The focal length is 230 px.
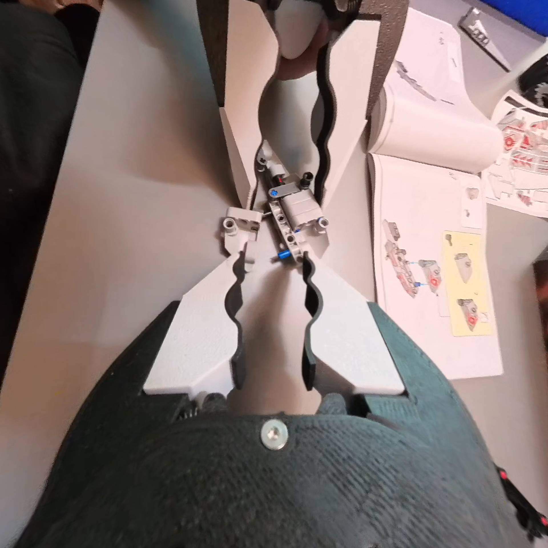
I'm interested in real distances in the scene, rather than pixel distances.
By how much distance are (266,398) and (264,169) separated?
16.2 cm

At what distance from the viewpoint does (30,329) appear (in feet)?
0.41

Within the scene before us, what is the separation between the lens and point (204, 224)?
15.9 cm

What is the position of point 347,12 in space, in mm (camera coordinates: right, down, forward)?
(36, -129, 113)

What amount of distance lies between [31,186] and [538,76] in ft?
1.68

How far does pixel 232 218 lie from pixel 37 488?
0.18 metres

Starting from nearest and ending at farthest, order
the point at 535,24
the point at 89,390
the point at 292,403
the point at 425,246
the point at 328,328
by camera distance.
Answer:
the point at 328,328 → the point at 89,390 → the point at 292,403 → the point at 425,246 → the point at 535,24

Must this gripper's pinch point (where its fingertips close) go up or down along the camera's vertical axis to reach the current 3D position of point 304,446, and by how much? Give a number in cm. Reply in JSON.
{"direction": "down", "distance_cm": 5.0}

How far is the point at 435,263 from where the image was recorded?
0.677 ft

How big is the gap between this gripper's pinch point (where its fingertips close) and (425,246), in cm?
14.6

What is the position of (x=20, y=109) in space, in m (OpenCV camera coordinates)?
(-0.162, -0.105, 0.147)

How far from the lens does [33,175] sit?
0.472 ft

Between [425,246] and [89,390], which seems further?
[425,246]

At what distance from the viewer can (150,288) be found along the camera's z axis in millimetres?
144

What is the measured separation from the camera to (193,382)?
0.06m

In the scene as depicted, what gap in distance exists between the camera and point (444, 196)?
21.6cm

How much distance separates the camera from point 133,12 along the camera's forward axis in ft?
0.56

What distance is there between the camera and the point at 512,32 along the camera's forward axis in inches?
11.98

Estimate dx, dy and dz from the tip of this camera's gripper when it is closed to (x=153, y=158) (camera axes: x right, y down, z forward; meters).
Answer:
(-0.082, -0.064, 0.005)

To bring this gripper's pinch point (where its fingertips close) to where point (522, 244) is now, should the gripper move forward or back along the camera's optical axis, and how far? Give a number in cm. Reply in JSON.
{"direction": "forward", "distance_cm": 9.0}

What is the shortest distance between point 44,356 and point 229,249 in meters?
0.12

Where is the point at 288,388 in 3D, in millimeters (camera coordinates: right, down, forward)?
(10, 78, 156)

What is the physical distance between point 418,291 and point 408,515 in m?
0.19

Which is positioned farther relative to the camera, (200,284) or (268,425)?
(200,284)

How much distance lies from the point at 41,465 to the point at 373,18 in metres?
0.28

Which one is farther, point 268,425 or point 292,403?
point 292,403

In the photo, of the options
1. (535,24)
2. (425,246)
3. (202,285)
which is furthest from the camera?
(535,24)
